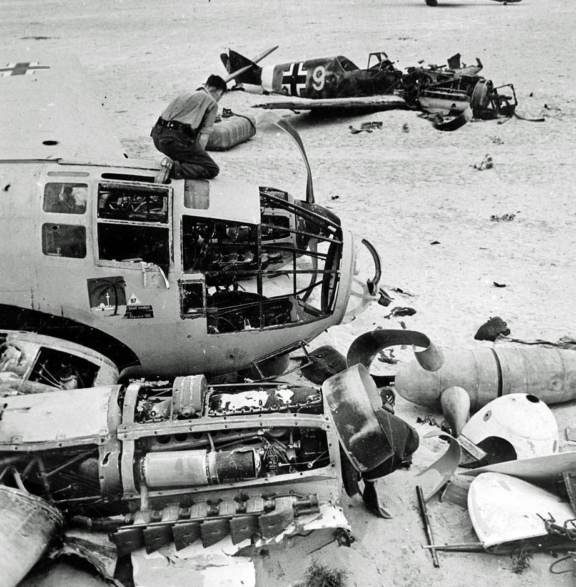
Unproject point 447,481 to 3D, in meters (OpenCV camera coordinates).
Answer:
(1.90, 2.24, 8.08)

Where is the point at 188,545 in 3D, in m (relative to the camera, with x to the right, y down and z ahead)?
(-0.98, 2.48, 6.67)

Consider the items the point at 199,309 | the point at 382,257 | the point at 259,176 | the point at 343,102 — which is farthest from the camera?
the point at 343,102

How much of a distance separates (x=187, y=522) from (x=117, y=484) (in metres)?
0.86

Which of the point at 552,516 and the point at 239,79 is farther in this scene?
the point at 239,79

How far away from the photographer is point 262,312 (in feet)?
30.9

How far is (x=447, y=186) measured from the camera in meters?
17.2

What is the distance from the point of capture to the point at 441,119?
69.7 ft

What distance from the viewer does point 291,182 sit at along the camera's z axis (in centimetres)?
1722

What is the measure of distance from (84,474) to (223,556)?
66.2 inches

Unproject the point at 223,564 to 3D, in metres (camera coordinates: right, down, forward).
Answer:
(-0.62, 2.62, 6.54)

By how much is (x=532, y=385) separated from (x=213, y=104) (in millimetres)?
6156

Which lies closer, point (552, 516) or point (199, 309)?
point (552, 516)

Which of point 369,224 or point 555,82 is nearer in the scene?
point 369,224

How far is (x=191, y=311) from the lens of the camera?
29.2ft

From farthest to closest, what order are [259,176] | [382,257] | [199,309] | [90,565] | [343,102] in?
[343,102], [259,176], [382,257], [199,309], [90,565]

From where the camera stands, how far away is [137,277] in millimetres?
8666

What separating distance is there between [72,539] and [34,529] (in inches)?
22.1

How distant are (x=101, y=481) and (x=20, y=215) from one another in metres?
3.74

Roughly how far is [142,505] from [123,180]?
14.0ft

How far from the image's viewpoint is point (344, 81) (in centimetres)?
2230

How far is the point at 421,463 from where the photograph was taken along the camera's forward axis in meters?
8.73

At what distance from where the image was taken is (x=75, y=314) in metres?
8.79
